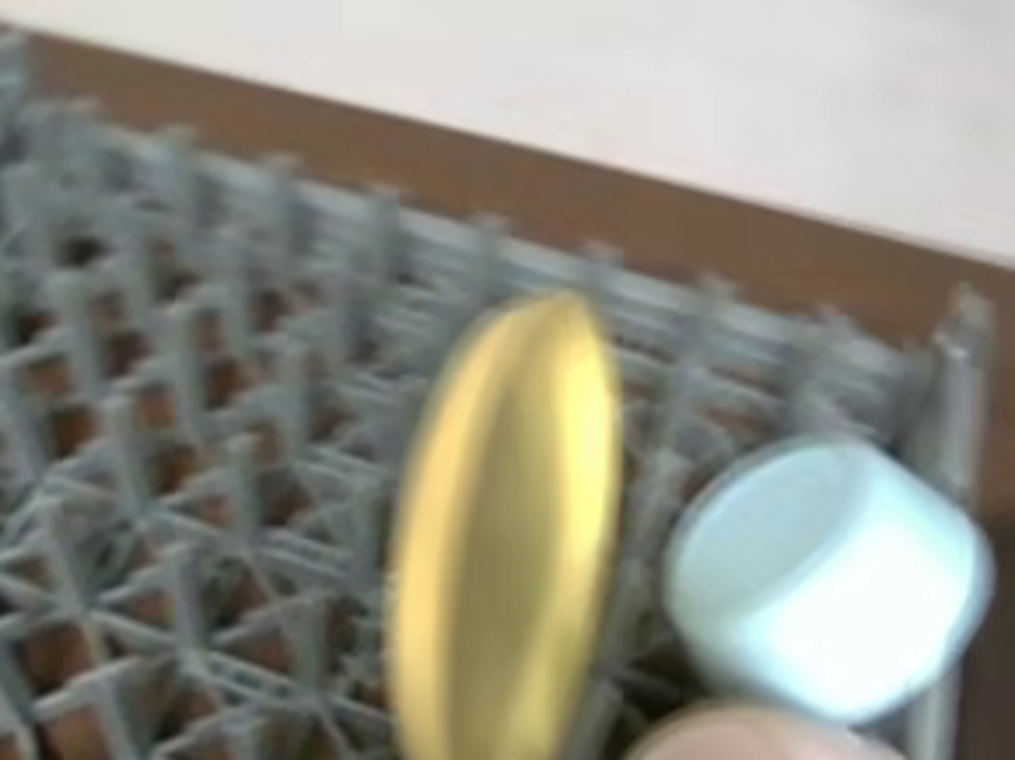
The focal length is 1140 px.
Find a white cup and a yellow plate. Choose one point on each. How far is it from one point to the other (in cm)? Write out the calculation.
White cup: pixel (831, 555), depth ~ 38.7 cm
Yellow plate: pixel (512, 642), depth ~ 42.3 cm
Offset in the image plane ~ 11.1 cm
Depth offset = 42.3 - 38.7 = 3.6 cm
Distance = sqrt(offset in the image plane**2 + depth offset**2) = sqrt(11.1**2 + 3.6**2) = 11.7 cm
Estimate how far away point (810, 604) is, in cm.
38.6
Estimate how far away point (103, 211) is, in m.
0.60
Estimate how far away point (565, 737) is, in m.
0.45
